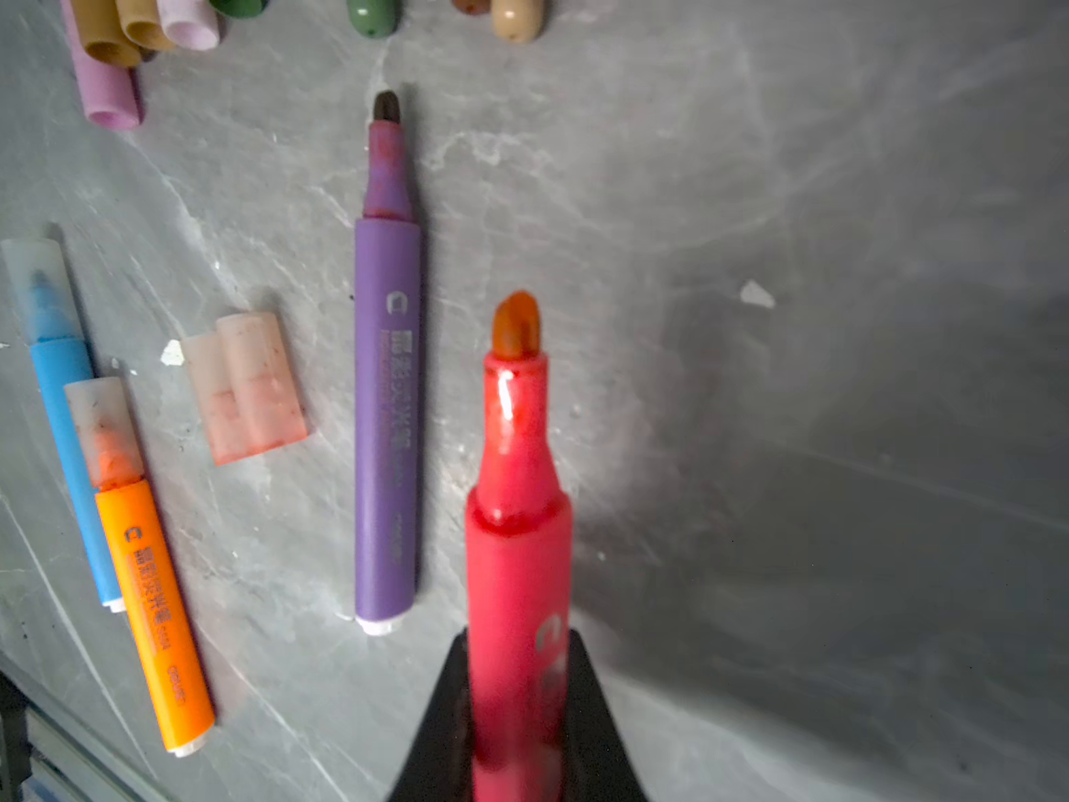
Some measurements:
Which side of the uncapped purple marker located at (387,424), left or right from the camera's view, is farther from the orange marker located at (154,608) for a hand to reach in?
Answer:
right
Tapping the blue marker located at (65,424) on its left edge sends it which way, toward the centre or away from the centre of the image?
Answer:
toward the centre
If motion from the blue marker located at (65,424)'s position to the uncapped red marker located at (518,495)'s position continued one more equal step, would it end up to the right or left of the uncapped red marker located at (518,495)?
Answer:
right
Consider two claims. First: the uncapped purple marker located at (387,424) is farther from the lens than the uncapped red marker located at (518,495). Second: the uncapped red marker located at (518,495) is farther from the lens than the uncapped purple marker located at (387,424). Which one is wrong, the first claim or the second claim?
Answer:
the second claim
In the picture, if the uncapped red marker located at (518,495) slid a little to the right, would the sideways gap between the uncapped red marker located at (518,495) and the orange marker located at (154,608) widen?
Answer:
yes
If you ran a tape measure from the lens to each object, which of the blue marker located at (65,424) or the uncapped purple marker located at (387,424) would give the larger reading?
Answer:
the blue marker
